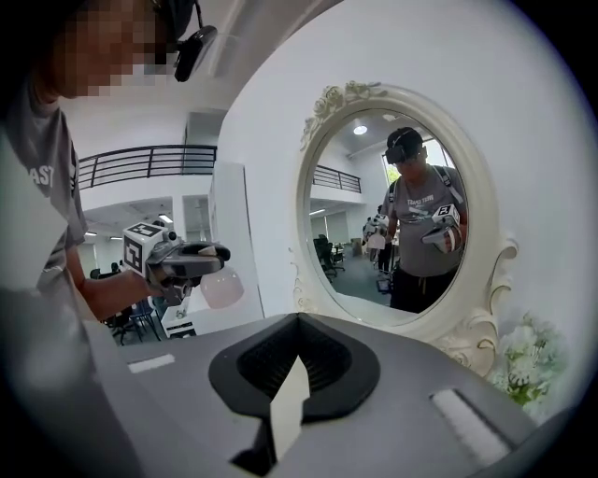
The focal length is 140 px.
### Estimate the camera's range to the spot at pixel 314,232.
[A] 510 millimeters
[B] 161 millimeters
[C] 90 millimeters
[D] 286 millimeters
A

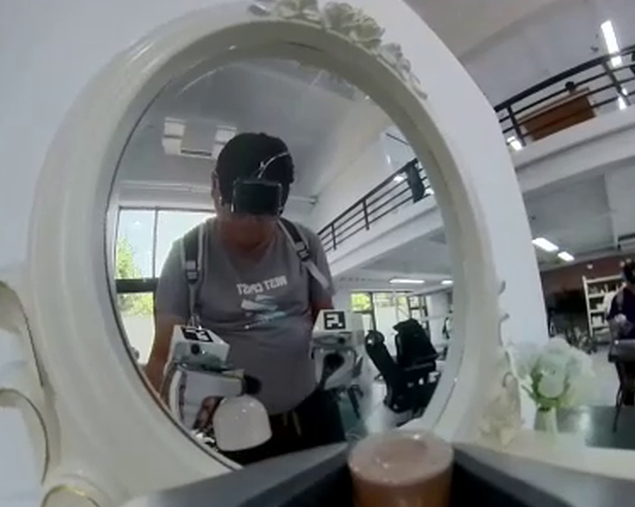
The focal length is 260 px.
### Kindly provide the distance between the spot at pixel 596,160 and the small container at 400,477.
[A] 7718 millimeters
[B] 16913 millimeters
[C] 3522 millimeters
C

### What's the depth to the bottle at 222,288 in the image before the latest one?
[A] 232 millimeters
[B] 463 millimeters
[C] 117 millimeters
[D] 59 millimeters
A

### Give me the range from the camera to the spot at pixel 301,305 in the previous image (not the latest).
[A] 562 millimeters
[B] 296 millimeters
A

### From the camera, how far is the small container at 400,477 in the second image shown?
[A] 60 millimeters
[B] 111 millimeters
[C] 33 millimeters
A

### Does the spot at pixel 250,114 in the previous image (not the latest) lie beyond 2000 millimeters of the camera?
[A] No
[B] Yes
A

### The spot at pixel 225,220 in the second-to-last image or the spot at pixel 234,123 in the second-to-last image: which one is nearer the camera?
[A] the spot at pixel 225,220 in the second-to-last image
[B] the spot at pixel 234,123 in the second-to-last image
A

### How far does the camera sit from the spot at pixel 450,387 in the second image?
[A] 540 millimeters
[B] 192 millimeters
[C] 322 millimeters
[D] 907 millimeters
C

